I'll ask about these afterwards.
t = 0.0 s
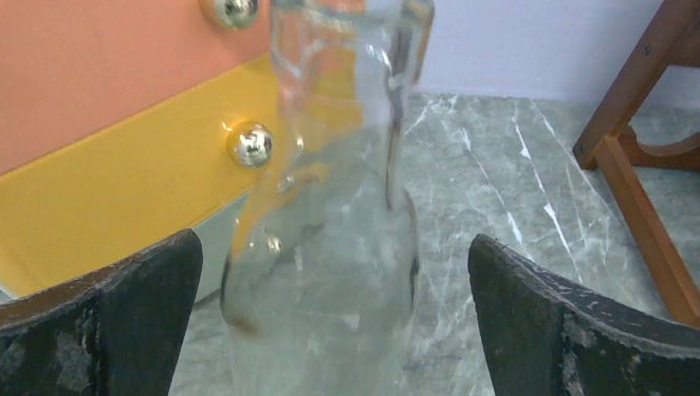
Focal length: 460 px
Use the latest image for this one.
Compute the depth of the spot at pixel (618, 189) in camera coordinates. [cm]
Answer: 38.6
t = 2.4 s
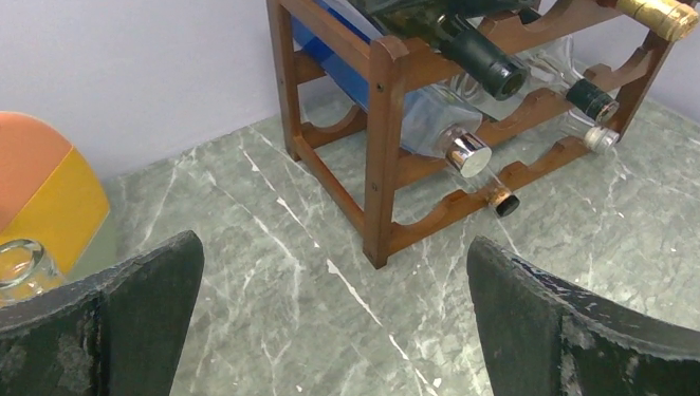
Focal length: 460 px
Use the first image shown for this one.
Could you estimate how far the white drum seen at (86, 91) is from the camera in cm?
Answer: 15.6
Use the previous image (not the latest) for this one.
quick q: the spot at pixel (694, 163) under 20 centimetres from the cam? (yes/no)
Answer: No.
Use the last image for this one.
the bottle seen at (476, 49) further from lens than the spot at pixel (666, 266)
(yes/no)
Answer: No.
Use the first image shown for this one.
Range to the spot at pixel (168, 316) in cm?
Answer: 12.4
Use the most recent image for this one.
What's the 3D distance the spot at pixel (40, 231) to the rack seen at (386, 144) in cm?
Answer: 28.5
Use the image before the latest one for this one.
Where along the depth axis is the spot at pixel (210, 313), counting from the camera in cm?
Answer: 31.1
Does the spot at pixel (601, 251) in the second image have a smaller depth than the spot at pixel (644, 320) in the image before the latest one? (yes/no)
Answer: No.
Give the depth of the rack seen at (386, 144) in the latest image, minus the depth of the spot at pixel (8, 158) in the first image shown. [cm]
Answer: 23.1
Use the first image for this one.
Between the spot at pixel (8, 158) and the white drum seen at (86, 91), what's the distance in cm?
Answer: 3.3
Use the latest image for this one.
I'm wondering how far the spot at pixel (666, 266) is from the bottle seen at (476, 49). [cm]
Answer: 37.2
